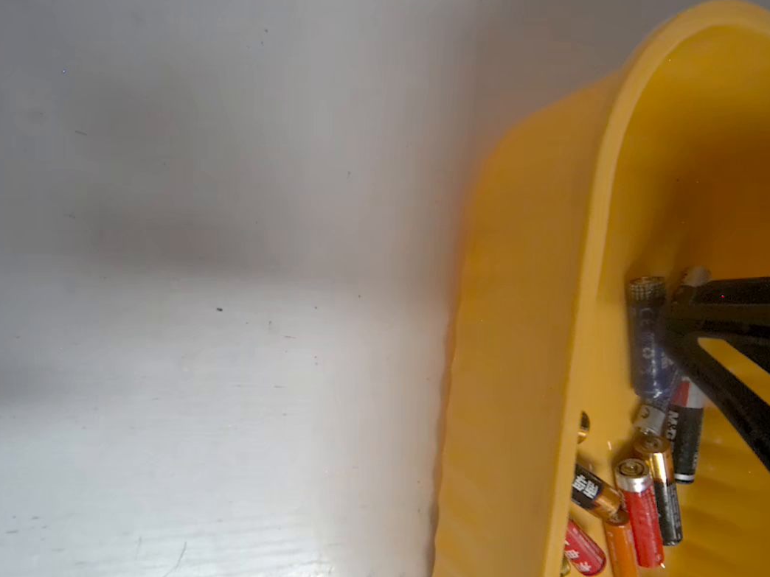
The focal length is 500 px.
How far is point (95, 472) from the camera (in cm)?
14.1
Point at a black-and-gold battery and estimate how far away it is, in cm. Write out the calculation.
Pixel: (652, 449)
Endpoints: (648, 436), (681, 541)
Apparent size = sqrt((681 - 648)^2 + (541 - 436)^2) = 110 px
Physical size ≈ 4.9 cm
Distance = focal length * physical size / apparent size = 500 * 4.9 / 110 = 22.3 cm
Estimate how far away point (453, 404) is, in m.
0.181
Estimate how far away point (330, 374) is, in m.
0.165
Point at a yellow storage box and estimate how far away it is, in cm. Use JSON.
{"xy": [735, 158], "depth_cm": 20.0}
